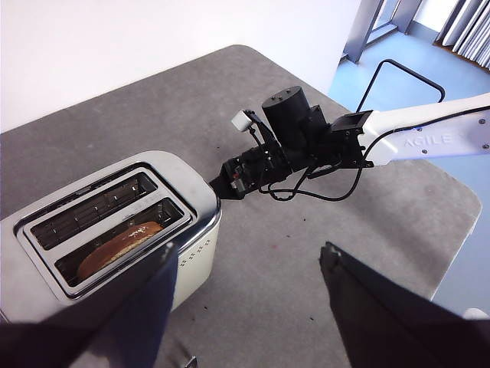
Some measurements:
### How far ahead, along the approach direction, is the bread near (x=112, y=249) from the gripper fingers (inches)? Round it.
9 in.

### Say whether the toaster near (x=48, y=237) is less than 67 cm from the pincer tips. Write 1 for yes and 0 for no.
1

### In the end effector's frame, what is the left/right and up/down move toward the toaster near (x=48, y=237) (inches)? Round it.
9 in left and 5 in down.

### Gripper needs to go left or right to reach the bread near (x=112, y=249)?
Left.

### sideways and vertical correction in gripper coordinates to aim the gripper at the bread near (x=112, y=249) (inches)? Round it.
6 in left and 5 in down.

